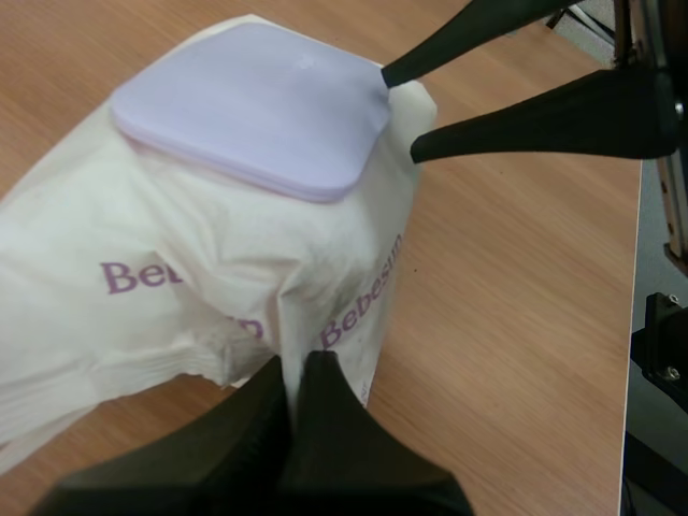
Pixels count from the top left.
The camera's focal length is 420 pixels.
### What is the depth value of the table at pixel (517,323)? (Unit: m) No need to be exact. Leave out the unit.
0.24

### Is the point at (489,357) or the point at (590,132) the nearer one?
point at (590,132)

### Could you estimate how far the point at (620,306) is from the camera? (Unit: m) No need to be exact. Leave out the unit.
0.28

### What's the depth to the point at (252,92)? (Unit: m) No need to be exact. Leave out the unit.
0.14

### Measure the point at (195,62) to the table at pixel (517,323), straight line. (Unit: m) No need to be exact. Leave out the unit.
0.21

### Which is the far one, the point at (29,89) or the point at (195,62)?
point at (29,89)

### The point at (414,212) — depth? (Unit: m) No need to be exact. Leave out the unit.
0.26

